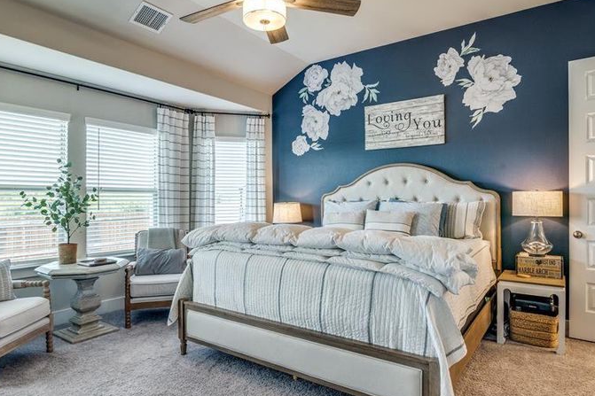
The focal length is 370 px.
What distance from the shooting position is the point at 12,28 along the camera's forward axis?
2965 mm

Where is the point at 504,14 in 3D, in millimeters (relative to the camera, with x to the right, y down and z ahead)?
(2126, -1877, 3716)

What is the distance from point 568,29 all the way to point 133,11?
404 centimetres

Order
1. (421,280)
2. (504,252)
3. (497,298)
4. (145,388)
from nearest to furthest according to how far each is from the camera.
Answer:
(421,280)
(145,388)
(497,298)
(504,252)

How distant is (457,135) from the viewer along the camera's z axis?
4020mm

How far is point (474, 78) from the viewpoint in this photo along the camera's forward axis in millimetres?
3908

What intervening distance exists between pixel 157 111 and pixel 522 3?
423 cm

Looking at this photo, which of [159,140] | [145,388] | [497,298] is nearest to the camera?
[145,388]

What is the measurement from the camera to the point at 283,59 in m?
4.84

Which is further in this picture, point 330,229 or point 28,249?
point 28,249

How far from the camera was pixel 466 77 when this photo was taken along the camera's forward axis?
3.96 meters

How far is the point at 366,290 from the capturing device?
6.79 feet

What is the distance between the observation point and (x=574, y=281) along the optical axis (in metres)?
3.27

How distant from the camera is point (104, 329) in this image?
3.51 meters

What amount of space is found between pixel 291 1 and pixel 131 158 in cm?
303

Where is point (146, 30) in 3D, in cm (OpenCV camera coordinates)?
(-147, -163, 363)

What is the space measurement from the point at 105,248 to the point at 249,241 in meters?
2.44

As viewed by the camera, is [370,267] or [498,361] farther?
[498,361]

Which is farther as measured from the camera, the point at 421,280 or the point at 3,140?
the point at 3,140

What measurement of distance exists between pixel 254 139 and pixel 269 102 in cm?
61

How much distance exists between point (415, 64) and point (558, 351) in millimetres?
3199

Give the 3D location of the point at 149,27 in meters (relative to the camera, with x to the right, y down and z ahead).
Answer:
(-1.43, -1.64, 3.60)

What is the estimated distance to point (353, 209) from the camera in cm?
427
